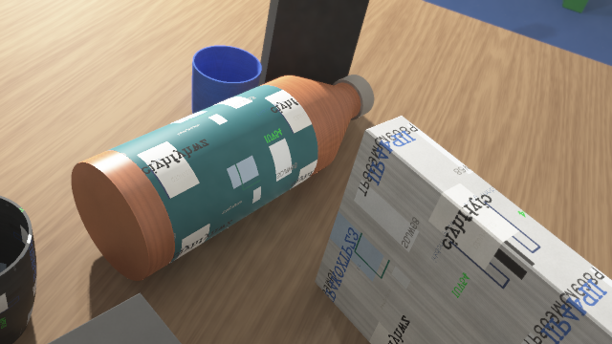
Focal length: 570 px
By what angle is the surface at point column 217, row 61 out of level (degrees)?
88
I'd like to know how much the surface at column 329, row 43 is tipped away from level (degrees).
90
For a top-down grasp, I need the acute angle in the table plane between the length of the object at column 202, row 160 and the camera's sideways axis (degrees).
48
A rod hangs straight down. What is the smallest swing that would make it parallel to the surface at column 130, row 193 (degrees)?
65
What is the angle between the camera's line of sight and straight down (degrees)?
49
